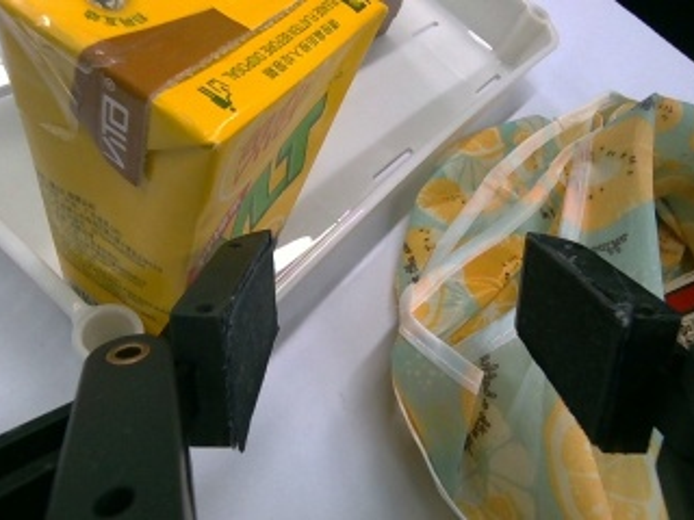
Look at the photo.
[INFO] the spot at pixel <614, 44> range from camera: 40 cm.
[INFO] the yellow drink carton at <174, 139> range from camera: 7 cm.
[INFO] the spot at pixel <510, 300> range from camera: 17 cm.
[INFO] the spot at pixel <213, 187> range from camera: 8 cm.
